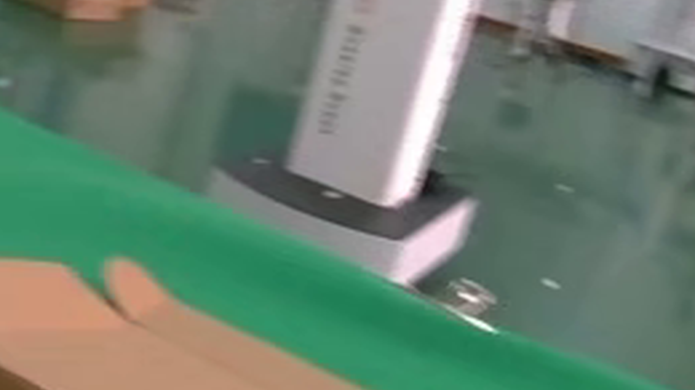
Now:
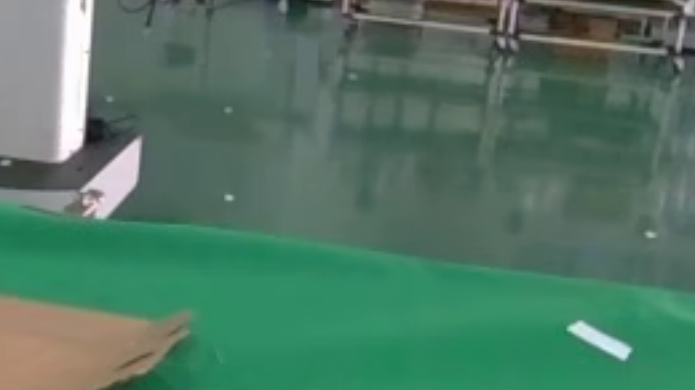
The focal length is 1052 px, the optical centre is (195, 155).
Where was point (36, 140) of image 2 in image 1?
[368, 179]
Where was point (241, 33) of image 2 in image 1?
[588, 107]
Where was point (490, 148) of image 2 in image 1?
out of view
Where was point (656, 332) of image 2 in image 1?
out of view
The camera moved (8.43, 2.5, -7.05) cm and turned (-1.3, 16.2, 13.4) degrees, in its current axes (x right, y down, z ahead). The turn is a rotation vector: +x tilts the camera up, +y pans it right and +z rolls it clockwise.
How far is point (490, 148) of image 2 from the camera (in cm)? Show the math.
Match in image 1: out of view, so can't triangulate
Estimated depth ~ 406.6 cm
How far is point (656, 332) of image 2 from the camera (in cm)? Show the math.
Match in image 1: out of view, so can't triangulate
Estimated depth ~ 68.4 cm
